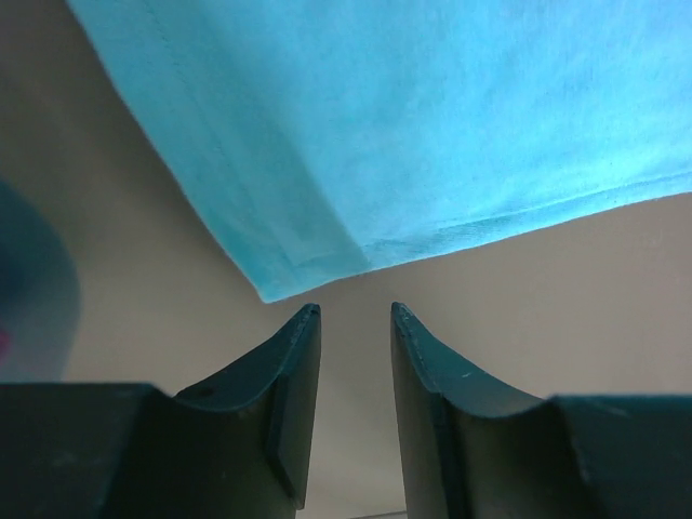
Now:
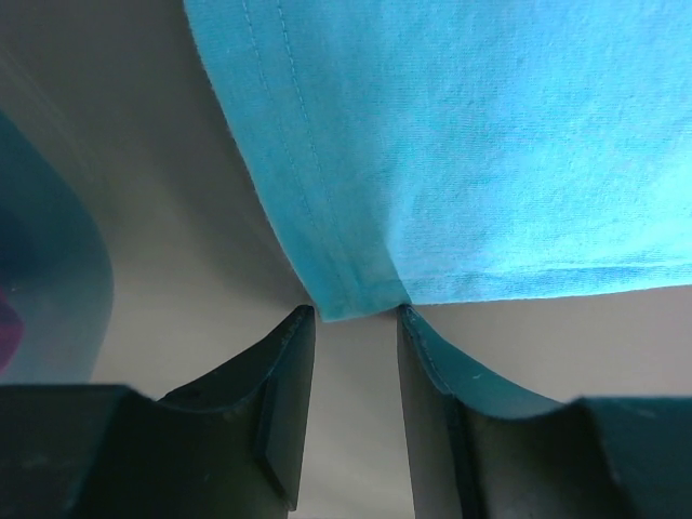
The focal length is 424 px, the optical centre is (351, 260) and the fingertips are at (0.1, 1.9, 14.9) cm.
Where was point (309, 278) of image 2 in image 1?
[245, 264]
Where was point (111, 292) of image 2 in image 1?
[81, 296]
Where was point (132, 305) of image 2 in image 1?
[100, 306]
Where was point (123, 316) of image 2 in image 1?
[94, 317]
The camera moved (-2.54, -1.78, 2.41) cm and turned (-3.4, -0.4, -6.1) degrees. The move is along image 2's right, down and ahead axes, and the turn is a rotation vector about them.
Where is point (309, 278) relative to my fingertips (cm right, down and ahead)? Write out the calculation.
In image 1: (245, 264)
Lens distortion: small
With the camera's turn undone = (245, 264) rotated by (3.4, 0.4, 6.1) degrees = (249, 228)
Disparity in x = 249 - 309 = -60 px
Pixels from centre = 249 - 351 = -102 px
Depth = (focal length × move right - pixels from centre × move ahead) / disparity = (424 × (-2.54) - (-102) × 2.41) / (-60) = (-1076.96 - (-245.82)) / (-60) = -831.14 / (-60) = 13.9 cm
Right of the camera = (x - centre x) × depth / focal length = (309 - 351) × 13.9 / 424 = -1.4 cm
Down from the camera = (y - centre y) × depth / focal length = (278 - 260) × 13.9 / 424 = 0.6 cm
Offset = (right, down, depth) - fingertips = (-1.4, 0.6, 13.9) - (0.1, 1.9, 14.9) = (-1.5, -1.3, -1.0) cm
Would the fingertips close on that exact spot? maybe
